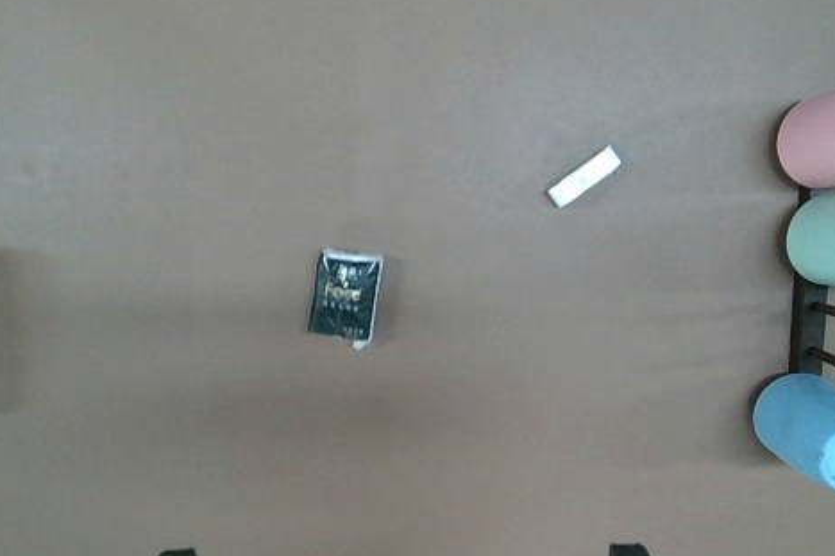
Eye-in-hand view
**Question:** Any idea how wide the dark snack wrapper seen at (347, 297) is? Tell me briefly.
**Answer:** 5.5 centimetres wide.

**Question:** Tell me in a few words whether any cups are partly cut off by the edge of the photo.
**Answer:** Yes, at the right edge.

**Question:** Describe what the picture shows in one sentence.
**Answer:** A small dark packet and a narrow white strip lie on a plain brownish surface, with pink, green and blue cups on a dark rack at the right edge.

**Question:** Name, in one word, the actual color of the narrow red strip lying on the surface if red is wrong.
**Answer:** White

